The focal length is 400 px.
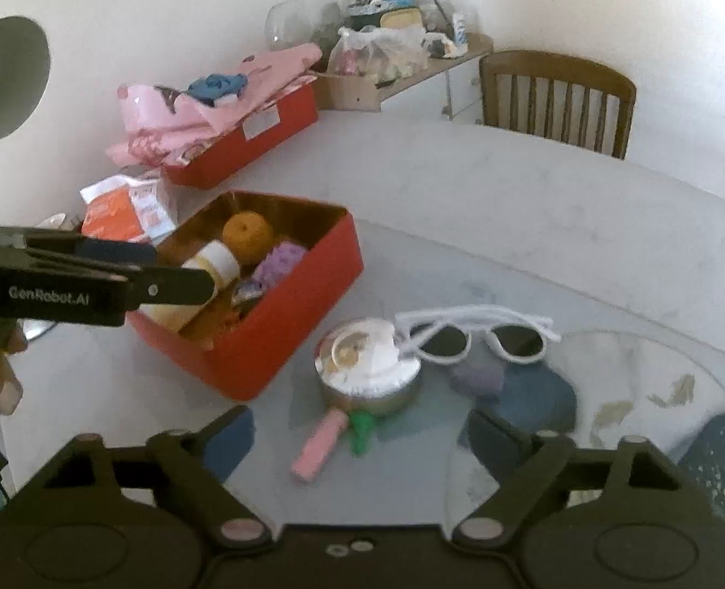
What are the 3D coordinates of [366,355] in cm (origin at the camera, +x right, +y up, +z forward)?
(0.3, -4.2, 27.6)

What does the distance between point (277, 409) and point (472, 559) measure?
0.850 feet

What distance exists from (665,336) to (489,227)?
208 millimetres

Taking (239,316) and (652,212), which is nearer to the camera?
(239,316)

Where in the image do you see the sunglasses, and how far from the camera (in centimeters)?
(518, 341), 28.1 centimeters

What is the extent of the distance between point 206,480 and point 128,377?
33.8 centimetres

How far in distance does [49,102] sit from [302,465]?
2.338 ft

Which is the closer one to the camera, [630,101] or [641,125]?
[630,101]

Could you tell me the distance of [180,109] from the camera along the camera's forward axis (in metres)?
0.468

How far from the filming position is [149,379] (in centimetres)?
33.2

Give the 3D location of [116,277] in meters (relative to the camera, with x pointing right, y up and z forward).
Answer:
(-0.095, 0.008, 0.136)

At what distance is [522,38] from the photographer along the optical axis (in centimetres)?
93.5

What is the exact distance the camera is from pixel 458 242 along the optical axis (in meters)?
0.392

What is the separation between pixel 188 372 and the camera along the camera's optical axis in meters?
0.331

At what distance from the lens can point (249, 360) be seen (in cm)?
28.2

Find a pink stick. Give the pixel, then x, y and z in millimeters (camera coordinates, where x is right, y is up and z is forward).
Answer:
[317, 447], at (-29, -98, 247)

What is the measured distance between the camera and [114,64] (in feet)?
1.807

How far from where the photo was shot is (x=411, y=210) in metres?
0.447

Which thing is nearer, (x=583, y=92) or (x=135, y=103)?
(x=135, y=103)

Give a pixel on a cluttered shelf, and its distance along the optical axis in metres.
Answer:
(426, 61), 0.809 metres

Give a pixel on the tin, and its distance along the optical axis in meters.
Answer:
(368,369), 0.267 meters
